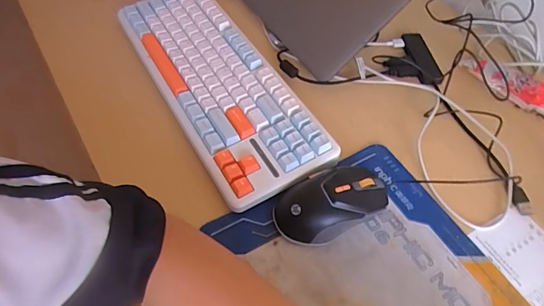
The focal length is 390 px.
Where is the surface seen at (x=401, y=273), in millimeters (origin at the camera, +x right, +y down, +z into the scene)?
(122, 115, 389)

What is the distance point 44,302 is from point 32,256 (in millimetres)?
30

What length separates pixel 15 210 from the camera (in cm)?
24.9

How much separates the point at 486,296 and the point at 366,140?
0.203m

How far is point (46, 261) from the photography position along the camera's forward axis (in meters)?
0.249

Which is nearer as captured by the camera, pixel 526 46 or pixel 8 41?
pixel 526 46

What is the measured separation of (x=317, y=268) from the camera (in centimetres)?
38.6

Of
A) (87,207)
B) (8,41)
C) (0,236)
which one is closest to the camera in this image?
(0,236)

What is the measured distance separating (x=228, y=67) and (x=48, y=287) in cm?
32.3

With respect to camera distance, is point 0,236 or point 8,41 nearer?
point 0,236

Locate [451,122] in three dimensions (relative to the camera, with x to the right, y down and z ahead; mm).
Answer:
(227, -39, 516)

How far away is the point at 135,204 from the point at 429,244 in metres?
0.291

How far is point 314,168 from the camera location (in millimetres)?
423

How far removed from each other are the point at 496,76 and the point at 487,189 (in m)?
0.182

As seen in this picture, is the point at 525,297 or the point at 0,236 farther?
the point at 525,297

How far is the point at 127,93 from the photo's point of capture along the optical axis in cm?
83.0

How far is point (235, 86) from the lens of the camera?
474 mm

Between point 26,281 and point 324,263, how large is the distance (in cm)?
25.3

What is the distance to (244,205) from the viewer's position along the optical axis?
401 millimetres

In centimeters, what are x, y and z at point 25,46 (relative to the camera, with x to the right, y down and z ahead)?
(-83.2, -35.7, 126.7)

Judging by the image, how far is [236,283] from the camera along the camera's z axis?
0.959 ft

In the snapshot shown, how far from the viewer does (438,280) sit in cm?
39.0

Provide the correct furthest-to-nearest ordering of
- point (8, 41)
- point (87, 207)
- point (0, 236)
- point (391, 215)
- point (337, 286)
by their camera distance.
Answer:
point (8, 41), point (391, 215), point (337, 286), point (87, 207), point (0, 236)
